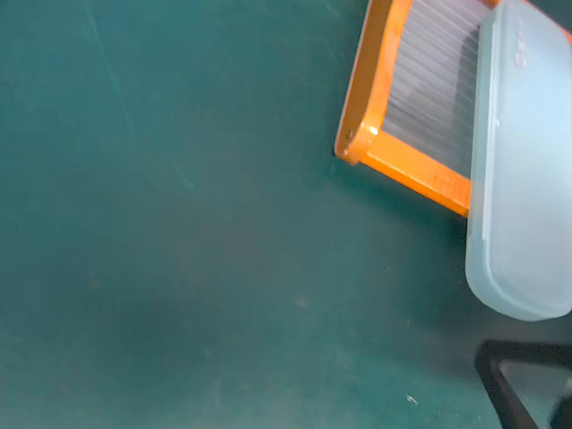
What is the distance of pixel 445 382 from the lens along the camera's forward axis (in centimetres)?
24.6

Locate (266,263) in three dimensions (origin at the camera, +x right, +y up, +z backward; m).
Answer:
(-0.010, -0.026, -0.231)

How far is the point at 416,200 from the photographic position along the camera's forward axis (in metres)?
0.279

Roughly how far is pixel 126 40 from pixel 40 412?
0.179 m

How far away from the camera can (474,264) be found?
0.236 metres

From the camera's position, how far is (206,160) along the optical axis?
23.8 cm

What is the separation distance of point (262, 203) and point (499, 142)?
14.7 cm

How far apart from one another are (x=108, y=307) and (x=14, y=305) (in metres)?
0.037

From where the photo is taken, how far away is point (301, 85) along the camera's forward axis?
0.274 metres

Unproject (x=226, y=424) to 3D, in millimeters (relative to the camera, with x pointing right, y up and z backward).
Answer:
(-29, -97, -197)

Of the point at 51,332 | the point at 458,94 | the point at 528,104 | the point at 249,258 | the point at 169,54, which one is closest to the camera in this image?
the point at 51,332

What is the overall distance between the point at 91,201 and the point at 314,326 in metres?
0.128

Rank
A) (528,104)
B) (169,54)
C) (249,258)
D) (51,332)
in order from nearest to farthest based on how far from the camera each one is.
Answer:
(51,332) < (249,258) < (169,54) < (528,104)

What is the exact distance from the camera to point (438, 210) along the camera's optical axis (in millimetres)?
283

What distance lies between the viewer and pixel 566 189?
27.1cm

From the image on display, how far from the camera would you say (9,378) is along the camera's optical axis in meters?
0.174

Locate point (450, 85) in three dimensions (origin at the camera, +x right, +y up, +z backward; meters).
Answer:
(0.114, 0.081, -0.308)

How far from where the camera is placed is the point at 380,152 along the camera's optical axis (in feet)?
0.832

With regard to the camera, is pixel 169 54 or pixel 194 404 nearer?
pixel 194 404

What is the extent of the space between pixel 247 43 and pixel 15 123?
0.131 meters

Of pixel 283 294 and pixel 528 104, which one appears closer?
pixel 283 294

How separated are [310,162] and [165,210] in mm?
89
